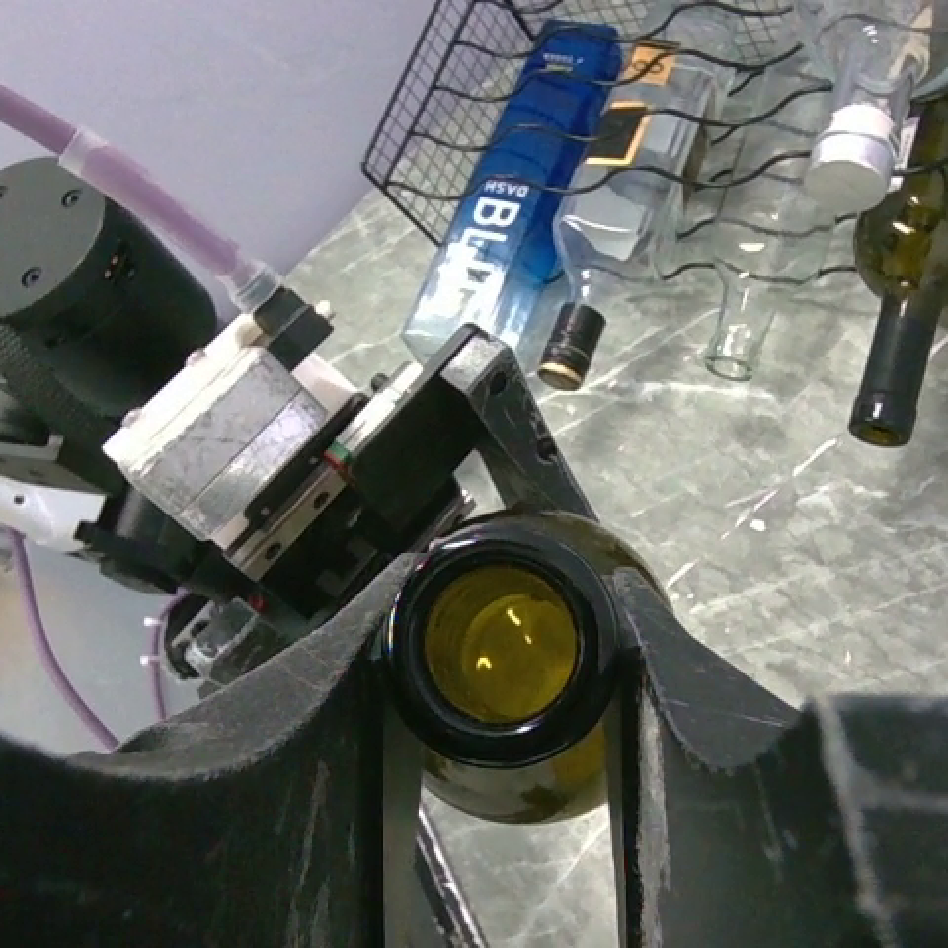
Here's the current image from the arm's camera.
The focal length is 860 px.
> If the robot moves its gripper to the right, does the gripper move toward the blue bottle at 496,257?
no
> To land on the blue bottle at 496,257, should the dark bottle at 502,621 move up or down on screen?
up
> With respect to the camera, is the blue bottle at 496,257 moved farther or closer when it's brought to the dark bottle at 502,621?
closer
